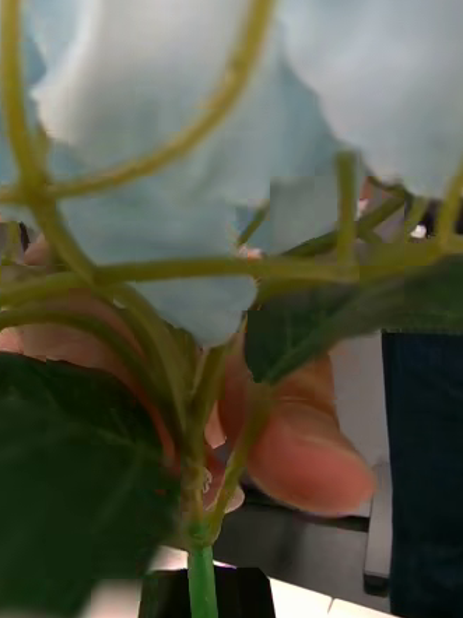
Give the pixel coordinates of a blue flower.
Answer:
[216, 73]

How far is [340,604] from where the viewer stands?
0.48 m

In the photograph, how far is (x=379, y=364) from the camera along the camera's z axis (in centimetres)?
199.2

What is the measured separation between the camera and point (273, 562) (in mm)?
1353

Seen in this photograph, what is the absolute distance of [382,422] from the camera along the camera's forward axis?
1730 millimetres

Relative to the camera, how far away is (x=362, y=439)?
1680 millimetres

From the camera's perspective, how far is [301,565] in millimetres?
1337

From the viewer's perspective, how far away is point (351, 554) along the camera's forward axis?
1.35 m

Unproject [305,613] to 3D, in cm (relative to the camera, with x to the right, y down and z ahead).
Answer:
(6.4, 26.4, 47.7)

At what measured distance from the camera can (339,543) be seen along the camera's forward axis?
138.2cm
